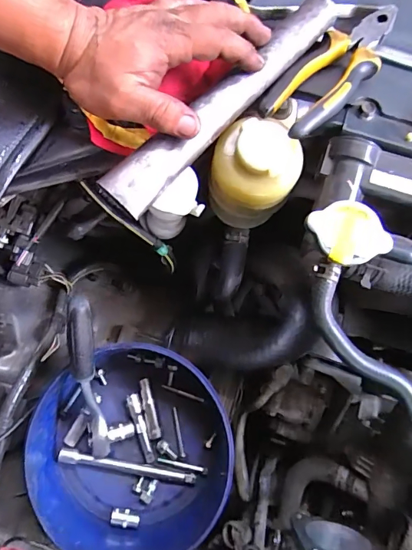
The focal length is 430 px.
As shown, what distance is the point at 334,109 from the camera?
33.7 centimetres

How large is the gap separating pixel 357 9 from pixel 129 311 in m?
0.404

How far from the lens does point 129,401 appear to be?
0.481m

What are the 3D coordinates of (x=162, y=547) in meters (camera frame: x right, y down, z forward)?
(-0.043, 0.260, 0.431)

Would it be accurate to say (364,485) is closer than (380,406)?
Yes

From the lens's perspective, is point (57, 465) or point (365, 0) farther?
point (57, 465)

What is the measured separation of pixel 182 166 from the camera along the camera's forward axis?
0.316m

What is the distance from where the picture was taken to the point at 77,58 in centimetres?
27.9

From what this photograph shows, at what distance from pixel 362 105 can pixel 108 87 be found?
0.722 ft

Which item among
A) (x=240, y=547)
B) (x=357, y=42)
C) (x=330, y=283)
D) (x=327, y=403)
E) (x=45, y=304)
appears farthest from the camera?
(x=327, y=403)

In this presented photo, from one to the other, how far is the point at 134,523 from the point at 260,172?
1.263ft

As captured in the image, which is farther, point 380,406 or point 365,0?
point 380,406

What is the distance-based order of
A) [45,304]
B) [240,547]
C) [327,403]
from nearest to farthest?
[240,547] → [45,304] → [327,403]

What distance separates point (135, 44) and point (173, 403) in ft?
1.218

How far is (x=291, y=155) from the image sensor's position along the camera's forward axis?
13.28 inches

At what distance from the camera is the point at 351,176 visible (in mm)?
338

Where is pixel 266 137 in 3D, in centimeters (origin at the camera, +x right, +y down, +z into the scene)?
(4.7, -10.8, 33.0)

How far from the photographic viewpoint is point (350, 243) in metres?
0.294

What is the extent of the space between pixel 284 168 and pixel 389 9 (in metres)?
0.188

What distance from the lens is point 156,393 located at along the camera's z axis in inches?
19.39

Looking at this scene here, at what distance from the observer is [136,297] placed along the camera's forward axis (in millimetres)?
544

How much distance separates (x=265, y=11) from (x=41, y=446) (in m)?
0.475

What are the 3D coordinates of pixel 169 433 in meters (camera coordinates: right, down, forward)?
(-0.041, 0.173, 0.484)
